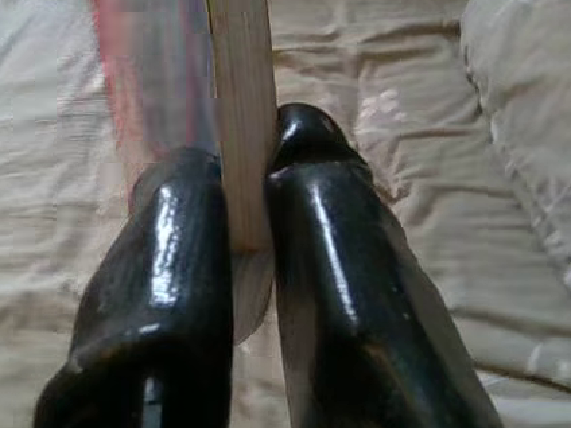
From the look of it, the spot at x=253, y=98 is 3 inches from the camera.
The depth of the spot at x=4, y=372 is 16 inches.
The spot at x=511, y=129 is at a depth of 21 inches.
